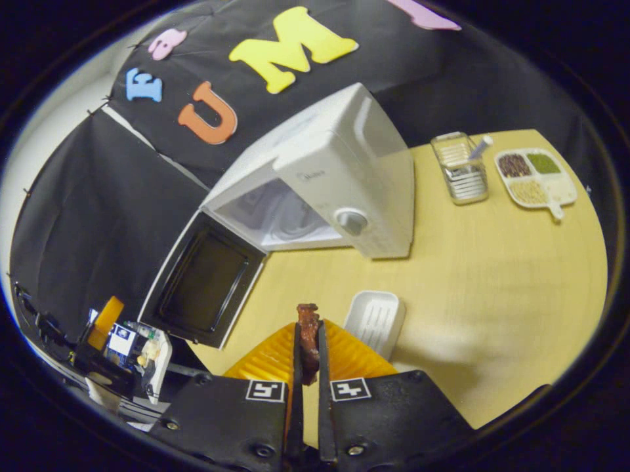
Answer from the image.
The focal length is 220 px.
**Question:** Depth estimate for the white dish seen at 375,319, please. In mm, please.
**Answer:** Looks like 282 millimeters.

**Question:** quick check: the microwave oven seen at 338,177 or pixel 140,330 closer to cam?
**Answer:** Pretty sure it's the microwave oven seen at 338,177.

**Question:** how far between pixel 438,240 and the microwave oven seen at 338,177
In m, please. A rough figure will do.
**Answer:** They're about 0.23 meters apart.

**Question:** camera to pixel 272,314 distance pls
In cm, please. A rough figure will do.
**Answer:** 44 centimeters or so.

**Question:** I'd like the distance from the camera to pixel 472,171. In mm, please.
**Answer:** Approximately 270 millimeters.

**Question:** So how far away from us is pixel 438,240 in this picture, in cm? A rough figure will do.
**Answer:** Around 32 centimeters.

